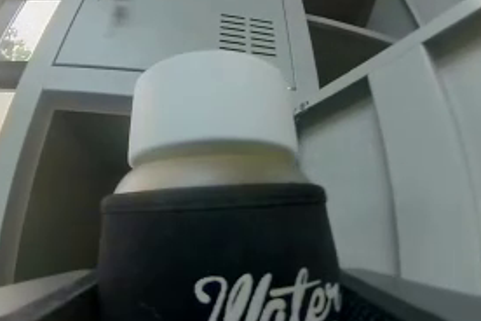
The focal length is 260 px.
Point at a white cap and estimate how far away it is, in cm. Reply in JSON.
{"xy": [194, 98], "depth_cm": 10.1}
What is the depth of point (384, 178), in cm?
15.5
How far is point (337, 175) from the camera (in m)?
0.195
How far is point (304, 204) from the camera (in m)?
0.092
